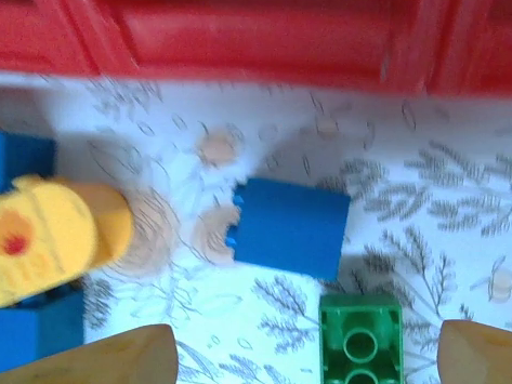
### Which way should a wrist camera swing, right or left, to re-center its view from the blue lego at [291, 228] to the blue plastic brick at [2, 340]?
left

### Which side of centre would the green brick at [360, 342] appear on in a copy of this photo wrongly mirrored left-to-right twice, right or left?
right

### In a horizontally mirrored copy of this shot, the blue lego at [291, 228] sits on which side of the blue plastic brick at [2, 340], left or right?
left

### If the image is split into two equal columns numbered 0 and 1 from the right, which holds the green brick at [360, 342], column 0 or column 1?
column 0

